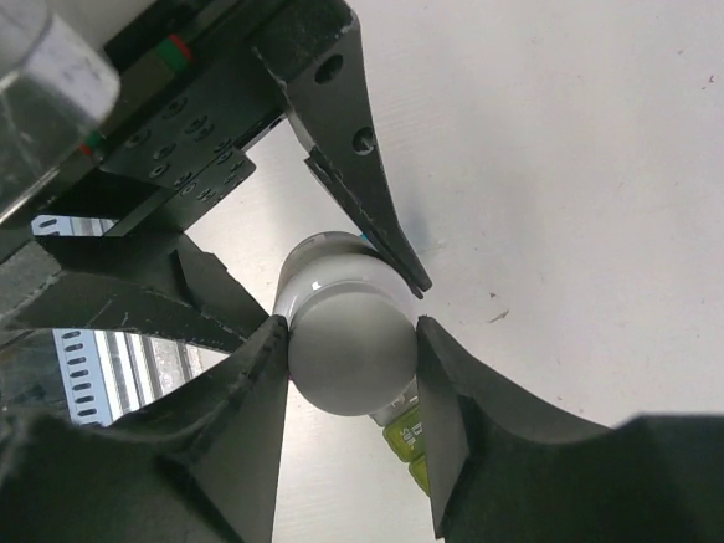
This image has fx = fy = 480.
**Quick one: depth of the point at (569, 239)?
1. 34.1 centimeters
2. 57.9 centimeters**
1

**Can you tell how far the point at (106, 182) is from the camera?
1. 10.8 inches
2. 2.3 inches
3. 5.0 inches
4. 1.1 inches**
3

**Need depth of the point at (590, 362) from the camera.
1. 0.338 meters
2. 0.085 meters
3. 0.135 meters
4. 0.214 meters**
1

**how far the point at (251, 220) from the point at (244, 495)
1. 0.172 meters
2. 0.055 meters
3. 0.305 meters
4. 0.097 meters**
3

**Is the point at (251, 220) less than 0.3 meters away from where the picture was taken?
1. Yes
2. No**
2

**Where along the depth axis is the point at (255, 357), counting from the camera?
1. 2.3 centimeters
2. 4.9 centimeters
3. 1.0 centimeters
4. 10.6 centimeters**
4

